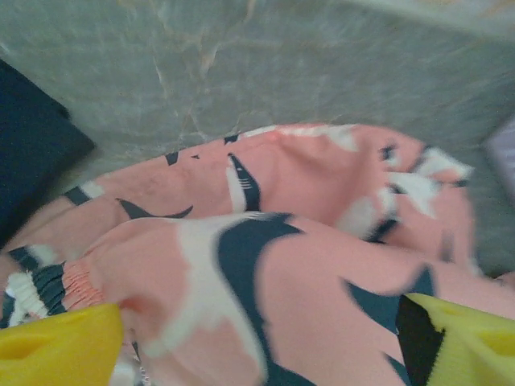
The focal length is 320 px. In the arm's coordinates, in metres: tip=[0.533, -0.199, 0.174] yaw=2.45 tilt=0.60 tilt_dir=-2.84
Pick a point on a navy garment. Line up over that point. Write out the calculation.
Navy garment: at (42, 145)
Going straight down, the gripper lands at: (188, 247)
Offset right in the picture: about -0.095 m
Offset up in the picture: about 0.072 m
Picture right, in the arm's axes = (cos(yaw), sin(yaw)) = (cos(2.45), sin(2.45)) = (-0.770, 0.638)
Picture up, in the arm's axes = (-sin(yaw), cos(yaw)) = (-0.638, -0.770)
Move = offset right * picture right + offset up * picture up = -0.095 * (-0.770, 0.638) + 0.072 * (-0.638, -0.770) = (0.027, -0.116) m
Goal = tip + move = (0.533, -0.199) + (0.027, -0.116) = (0.560, -0.315) m
Length of the move = sqrt(0.027^2 + (-0.116)^2) = 0.119 m
Already lined up (within 0.02 m)? 0.119 >= 0.02, so no
